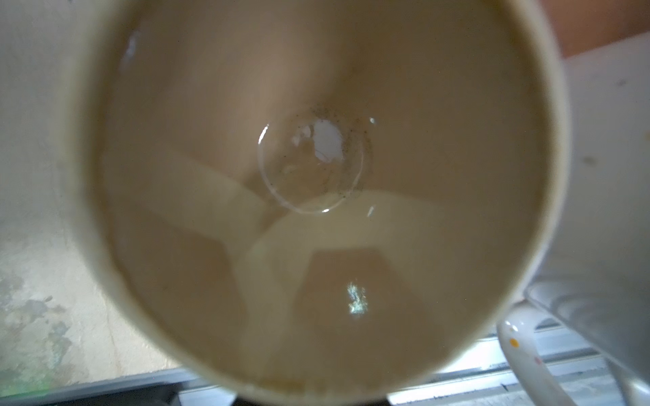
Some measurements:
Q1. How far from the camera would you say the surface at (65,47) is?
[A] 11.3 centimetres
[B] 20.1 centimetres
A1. [A] 11.3 centimetres

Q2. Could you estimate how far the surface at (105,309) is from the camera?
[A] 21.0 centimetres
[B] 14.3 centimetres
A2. [B] 14.3 centimetres

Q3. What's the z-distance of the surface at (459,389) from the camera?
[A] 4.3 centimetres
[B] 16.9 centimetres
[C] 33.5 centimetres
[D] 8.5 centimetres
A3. [B] 16.9 centimetres

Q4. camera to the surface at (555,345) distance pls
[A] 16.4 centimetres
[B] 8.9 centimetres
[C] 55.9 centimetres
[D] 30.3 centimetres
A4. [A] 16.4 centimetres

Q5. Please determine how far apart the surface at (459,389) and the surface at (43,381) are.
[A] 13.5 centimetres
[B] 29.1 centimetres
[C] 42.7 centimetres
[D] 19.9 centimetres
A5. [B] 29.1 centimetres

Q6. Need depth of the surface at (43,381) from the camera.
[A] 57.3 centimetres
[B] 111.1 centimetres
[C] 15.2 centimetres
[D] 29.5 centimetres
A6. [C] 15.2 centimetres

